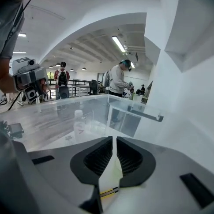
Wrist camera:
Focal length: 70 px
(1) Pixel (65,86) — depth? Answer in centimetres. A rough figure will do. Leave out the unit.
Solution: 171
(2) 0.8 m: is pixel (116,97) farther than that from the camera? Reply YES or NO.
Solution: NO
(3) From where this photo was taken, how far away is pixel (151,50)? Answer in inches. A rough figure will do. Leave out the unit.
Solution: 17
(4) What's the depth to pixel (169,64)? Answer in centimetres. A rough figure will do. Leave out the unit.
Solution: 31
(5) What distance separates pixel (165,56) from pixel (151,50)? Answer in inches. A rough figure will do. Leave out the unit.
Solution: 8
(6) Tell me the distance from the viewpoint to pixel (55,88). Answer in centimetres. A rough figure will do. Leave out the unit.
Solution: 181
